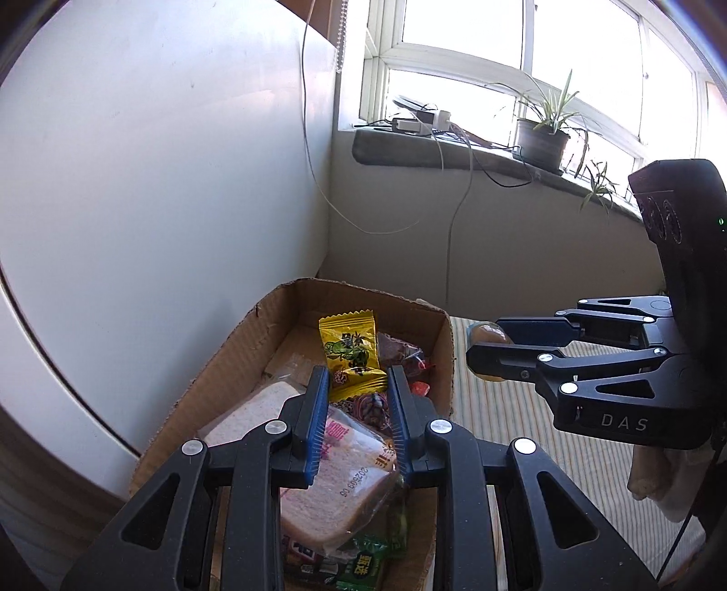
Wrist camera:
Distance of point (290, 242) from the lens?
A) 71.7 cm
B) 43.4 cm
B) 43.4 cm
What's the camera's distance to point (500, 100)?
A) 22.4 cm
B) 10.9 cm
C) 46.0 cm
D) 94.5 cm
D) 94.5 cm
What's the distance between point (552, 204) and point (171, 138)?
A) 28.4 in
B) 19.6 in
A) 28.4 in
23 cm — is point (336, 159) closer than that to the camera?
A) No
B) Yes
A) No
